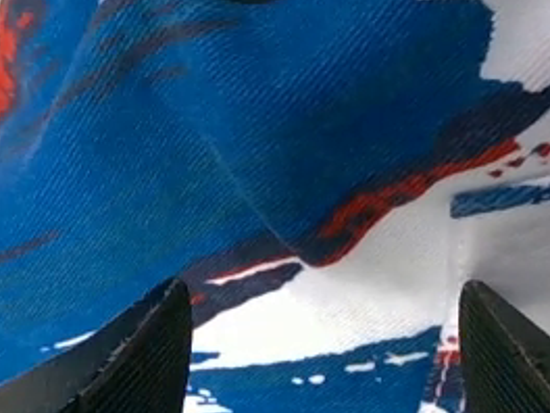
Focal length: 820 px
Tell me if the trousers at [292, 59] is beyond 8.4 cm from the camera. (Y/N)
Y
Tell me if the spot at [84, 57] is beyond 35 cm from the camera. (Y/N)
N
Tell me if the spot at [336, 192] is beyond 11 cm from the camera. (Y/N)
Y
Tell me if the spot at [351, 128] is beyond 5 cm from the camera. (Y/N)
Y
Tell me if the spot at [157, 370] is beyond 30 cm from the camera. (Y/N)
N
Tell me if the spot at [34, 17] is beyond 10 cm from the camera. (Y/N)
Y
